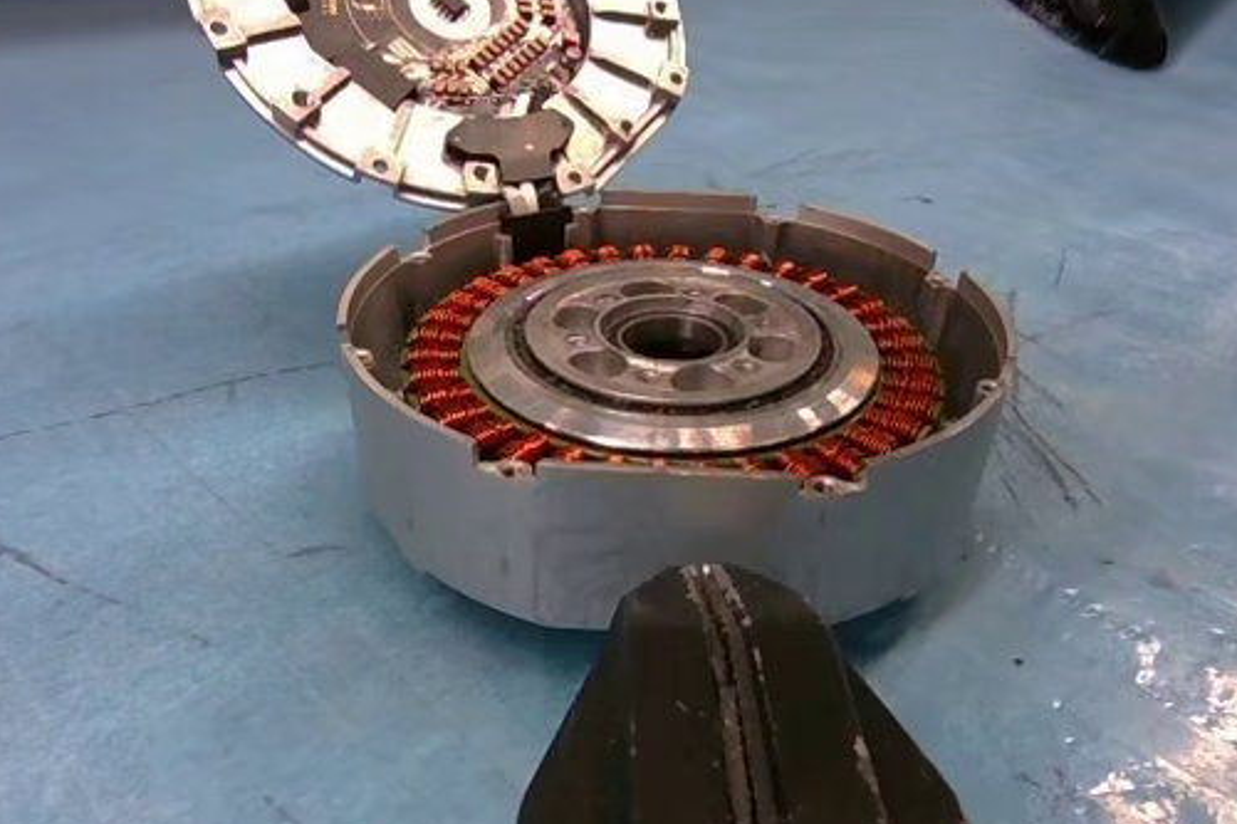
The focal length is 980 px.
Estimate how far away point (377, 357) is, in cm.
14.7
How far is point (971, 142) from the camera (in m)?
0.34
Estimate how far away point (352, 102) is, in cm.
17.2
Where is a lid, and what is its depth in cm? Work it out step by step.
Position in the image: (461, 58)
Opposite edges: (221, 60), (684, 60)
Size in the image = 684 - 221 = 463 px
Real size ≈ 8.9 cm
Depth = focal length * real size / size in the image = 980 * 8.9 / 463 = 18.8 cm
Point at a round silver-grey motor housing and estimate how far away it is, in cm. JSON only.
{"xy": [543, 540], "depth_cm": 11.4}
